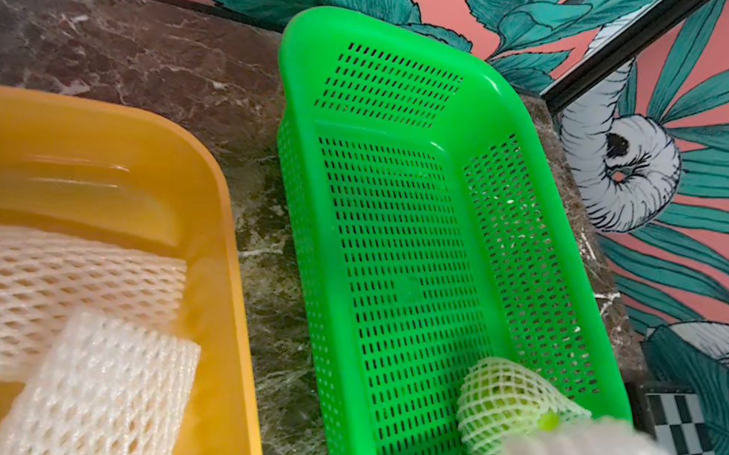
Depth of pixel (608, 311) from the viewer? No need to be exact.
599 millimeters
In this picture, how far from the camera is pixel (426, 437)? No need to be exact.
394 millimeters
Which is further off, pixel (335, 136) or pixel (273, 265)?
pixel (335, 136)
